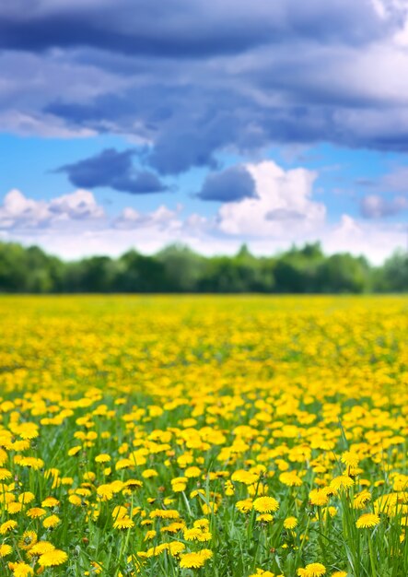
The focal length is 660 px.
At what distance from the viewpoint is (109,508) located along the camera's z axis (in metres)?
3.81

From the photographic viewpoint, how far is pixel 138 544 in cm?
336

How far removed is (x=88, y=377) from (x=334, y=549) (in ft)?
25.0

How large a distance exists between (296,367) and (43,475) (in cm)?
765

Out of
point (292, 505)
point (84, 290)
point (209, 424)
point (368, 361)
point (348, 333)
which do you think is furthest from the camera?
point (84, 290)

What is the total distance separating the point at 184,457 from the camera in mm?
4246

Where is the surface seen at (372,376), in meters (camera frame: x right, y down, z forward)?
(2.35, 1.23, 9.12)

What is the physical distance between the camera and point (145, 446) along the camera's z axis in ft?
14.6

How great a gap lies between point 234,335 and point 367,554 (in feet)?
40.9

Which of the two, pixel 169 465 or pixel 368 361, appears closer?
pixel 169 465

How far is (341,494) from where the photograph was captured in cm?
302

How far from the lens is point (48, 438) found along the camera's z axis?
525 centimetres

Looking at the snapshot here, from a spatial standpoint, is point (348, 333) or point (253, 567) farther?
point (348, 333)

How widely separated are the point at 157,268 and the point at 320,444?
244 ft

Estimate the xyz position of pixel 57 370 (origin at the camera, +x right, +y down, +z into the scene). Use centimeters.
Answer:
(-246, 137, 1102)

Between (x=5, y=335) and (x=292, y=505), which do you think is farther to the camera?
(x=5, y=335)

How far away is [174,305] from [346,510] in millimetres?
27503

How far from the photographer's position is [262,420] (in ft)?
20.5

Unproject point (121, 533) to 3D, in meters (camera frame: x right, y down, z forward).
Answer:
(-0.43, 1.27, 3.40)

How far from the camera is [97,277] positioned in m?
74.7

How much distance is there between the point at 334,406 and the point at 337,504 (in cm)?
204

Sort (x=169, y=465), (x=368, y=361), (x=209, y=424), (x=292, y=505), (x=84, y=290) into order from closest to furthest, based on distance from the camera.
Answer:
1. (x=292, y=505)
2. (x=169, y=465)
3. (x=209, y=424)
4. (x=368, y=361)
5. (x=84, y=290)

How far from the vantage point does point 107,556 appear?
321cm
